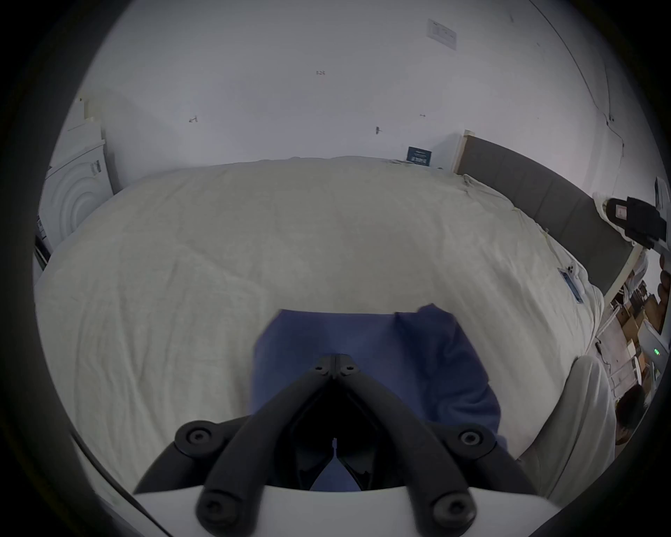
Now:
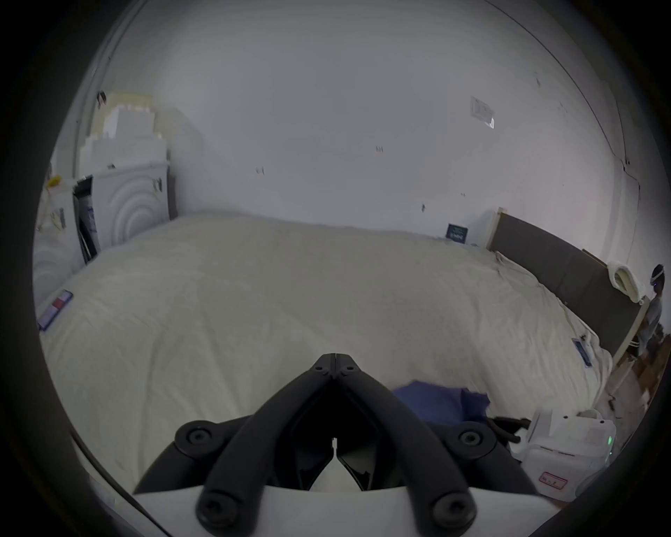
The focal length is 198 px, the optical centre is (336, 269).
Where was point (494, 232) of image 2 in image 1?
[461, 155]
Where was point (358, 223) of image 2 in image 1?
[305, 154]
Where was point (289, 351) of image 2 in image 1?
[186, 290]
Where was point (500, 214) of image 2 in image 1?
[467, 137]
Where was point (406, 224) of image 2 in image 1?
[360, 149]
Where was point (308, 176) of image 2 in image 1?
[244, 113]
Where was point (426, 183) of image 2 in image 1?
[379, 104]
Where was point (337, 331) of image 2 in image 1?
[244, 259]
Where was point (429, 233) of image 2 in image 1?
[387, 157]
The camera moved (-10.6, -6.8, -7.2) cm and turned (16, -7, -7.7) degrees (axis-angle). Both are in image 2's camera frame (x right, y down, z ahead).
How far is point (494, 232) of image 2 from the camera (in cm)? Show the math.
Match in image 1: (461, 155)
Lens distortion: too large to triangulate
Estimated depth ≈ 109.4 cm
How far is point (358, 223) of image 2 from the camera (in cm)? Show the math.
Match in image 1: (305, 154)
Lens distortion: too large to triangulate
Estimated depth ≈ 114.8 cm
